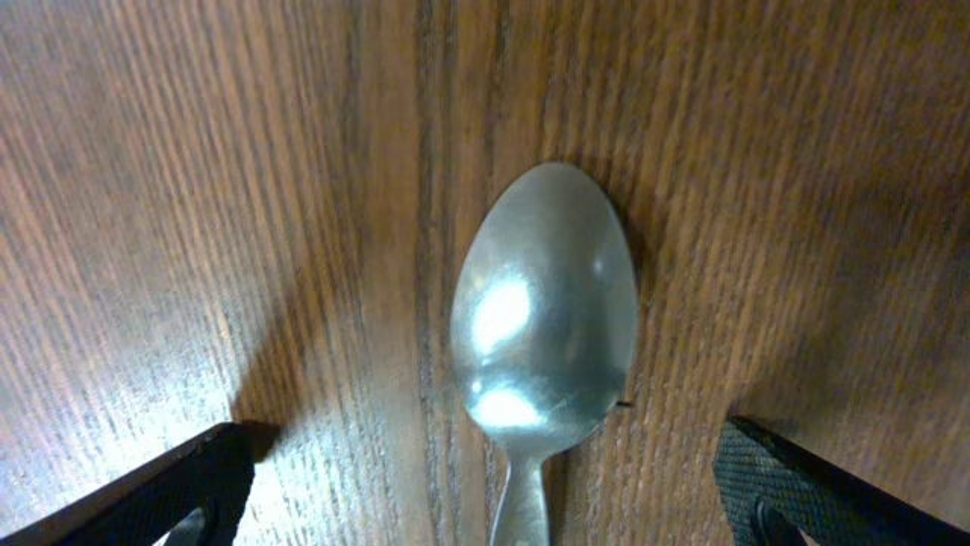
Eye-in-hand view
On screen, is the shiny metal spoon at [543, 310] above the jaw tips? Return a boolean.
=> true
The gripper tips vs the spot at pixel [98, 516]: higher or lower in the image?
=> higher
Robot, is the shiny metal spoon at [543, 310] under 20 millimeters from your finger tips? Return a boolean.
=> false
